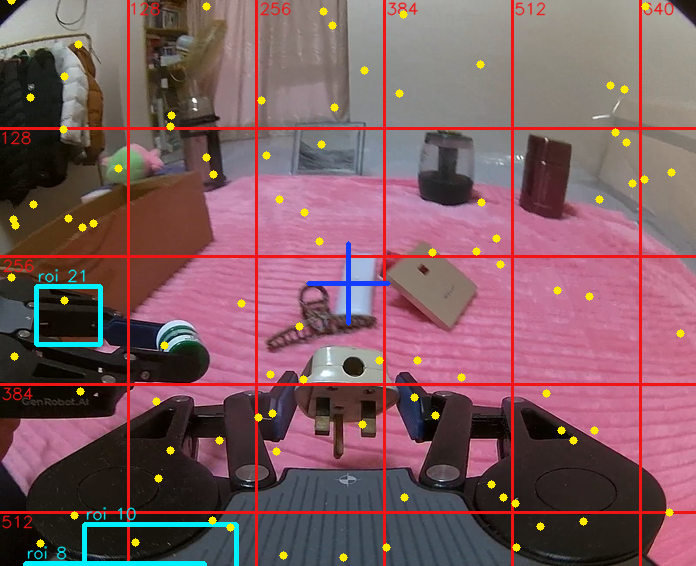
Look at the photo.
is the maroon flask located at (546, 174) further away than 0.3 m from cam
Yes
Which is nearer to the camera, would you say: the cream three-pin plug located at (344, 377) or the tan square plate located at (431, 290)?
The cream three-pin plug
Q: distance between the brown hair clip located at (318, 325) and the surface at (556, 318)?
0.276 m
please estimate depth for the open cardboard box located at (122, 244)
0.330 m
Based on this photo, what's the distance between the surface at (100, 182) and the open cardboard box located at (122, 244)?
1.825 m
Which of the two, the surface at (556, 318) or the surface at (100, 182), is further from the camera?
The surface at (100, 182)
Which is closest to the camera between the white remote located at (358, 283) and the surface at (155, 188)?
The white remote located at (358, 283)
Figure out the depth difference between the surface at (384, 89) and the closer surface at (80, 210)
0.783 m
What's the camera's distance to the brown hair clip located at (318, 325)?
0.324 m
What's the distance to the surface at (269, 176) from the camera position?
0.849 m
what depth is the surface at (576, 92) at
0.965 m
